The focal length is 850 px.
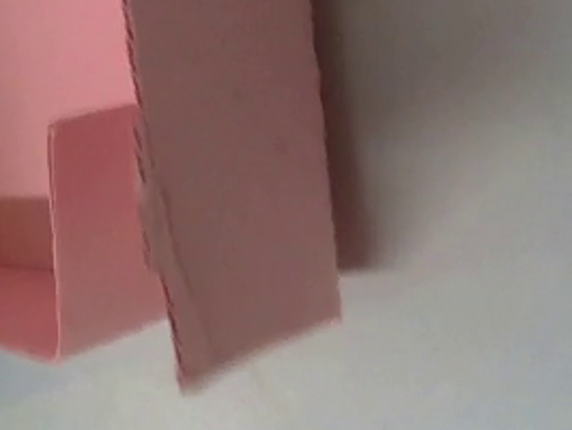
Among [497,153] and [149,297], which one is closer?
[497,153]

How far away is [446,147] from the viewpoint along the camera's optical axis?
5.28 inches

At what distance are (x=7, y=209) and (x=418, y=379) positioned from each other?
0.503 ft

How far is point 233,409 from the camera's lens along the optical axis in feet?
0.619

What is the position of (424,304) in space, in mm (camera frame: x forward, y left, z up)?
(143, -24, -15)

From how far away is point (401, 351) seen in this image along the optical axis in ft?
0.487

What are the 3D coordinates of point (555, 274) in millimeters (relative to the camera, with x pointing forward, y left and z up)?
(123, -40, -9)

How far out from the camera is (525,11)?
0.120m

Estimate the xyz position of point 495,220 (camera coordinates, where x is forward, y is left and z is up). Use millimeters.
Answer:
(129, -33, -1)

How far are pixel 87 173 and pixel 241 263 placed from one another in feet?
0.117

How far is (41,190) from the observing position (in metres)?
0.236

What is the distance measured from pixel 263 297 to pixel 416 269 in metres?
0.029

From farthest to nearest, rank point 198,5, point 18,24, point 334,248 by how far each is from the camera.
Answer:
1. point 18,24
2. point 334,248
3. point 198,5

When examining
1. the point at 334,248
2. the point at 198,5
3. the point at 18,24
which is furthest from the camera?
the point at 18,24

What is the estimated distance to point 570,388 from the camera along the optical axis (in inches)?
4.90

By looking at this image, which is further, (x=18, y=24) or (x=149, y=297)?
(x=18, y=24)

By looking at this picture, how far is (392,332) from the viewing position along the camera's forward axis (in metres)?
0.150

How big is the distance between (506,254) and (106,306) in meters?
0.072

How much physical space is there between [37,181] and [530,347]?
154mm

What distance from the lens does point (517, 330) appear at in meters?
0.130

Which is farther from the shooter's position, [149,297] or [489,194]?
[149,297]

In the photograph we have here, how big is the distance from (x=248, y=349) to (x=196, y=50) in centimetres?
4.5

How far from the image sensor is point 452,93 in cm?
13.2
